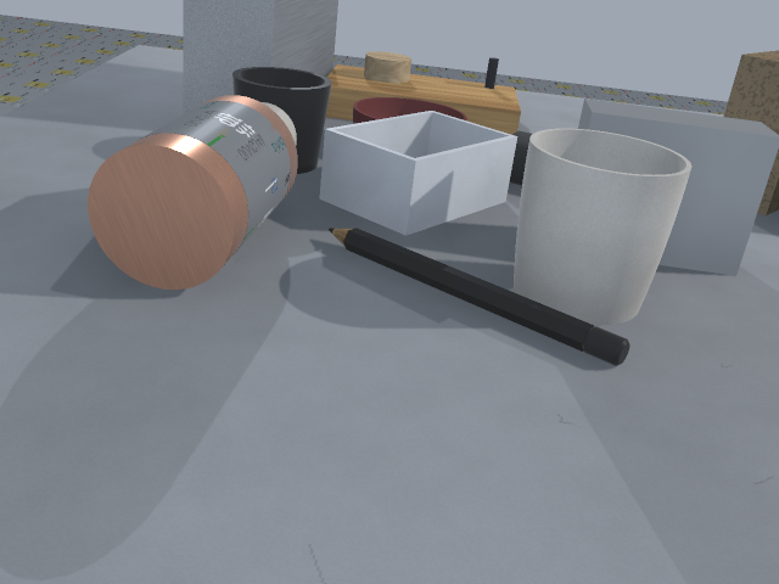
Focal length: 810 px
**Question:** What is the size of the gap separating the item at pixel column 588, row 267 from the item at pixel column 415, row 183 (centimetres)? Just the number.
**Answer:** 4.9

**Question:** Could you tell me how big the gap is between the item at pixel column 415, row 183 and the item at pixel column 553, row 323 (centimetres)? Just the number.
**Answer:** 2.6

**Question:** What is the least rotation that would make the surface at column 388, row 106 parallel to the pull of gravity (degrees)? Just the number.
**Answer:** 4

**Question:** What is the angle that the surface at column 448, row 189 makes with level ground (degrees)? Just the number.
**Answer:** 90

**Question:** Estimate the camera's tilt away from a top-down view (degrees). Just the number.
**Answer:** 64

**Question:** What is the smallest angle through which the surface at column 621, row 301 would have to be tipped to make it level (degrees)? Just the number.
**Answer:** 83

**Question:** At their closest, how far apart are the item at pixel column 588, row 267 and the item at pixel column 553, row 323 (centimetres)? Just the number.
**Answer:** 0.9

